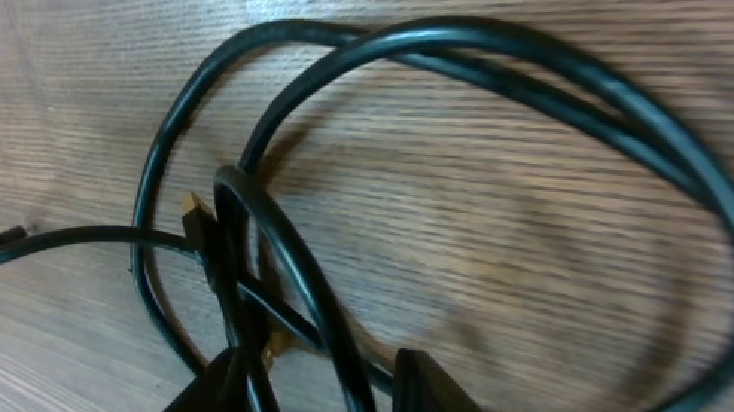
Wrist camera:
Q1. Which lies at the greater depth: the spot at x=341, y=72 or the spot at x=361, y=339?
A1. The spot at x=361, y=339.

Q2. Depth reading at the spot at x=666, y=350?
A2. Approx. 12.4 cm.

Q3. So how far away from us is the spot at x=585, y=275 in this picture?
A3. Approx. 12.6 cm.

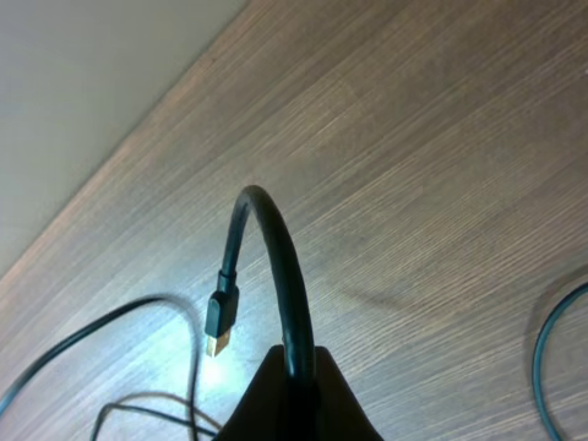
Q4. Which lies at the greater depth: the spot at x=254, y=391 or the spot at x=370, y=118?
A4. The spot at x=370, y=118.

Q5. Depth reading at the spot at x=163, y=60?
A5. Approx. 45.2 cm.

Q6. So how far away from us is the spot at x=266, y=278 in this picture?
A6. Approx. 41.0 cm.

